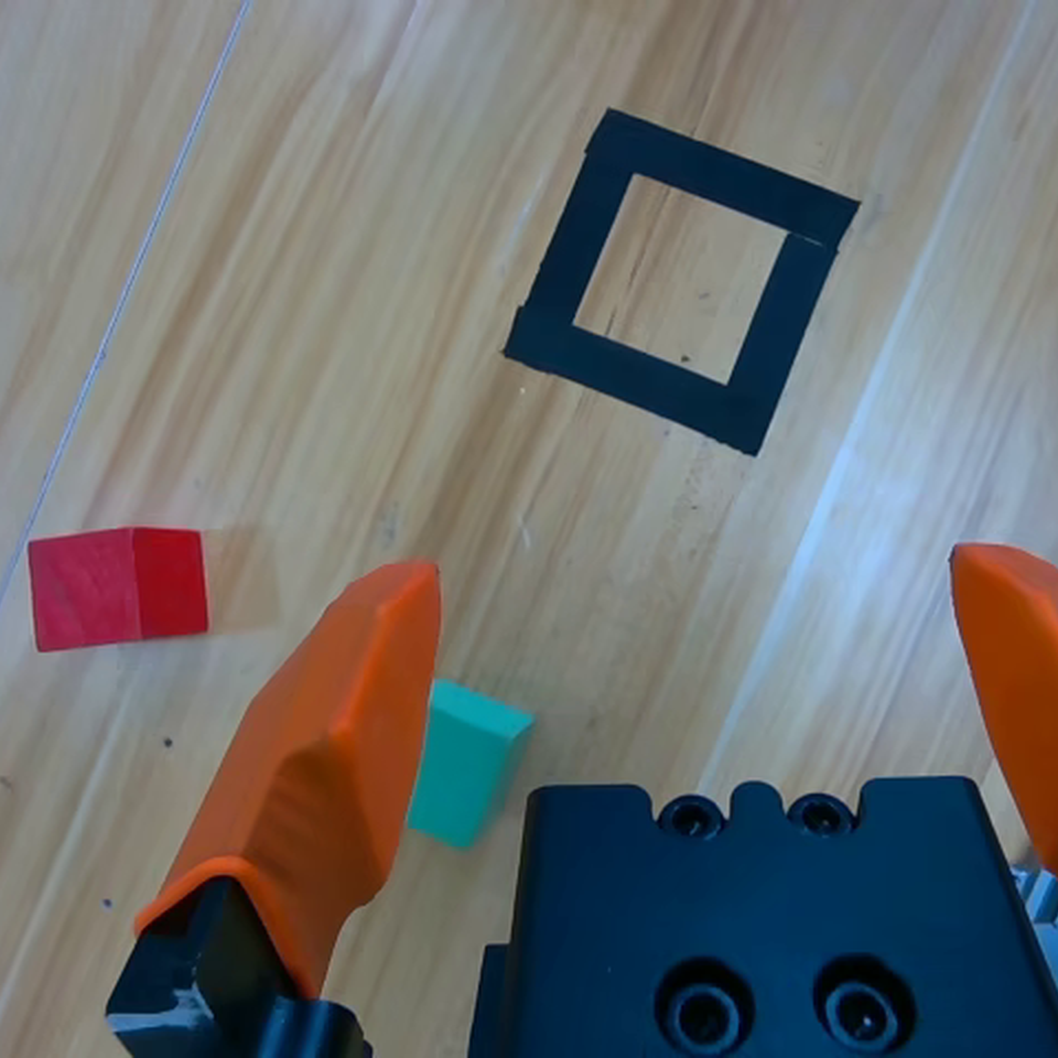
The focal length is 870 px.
the red cube at (x=113, y=585), width Answer: 39 millimetres
What is the depth value of the teal-green cube at (x=477, y=737)? Answer: 282 millimetres
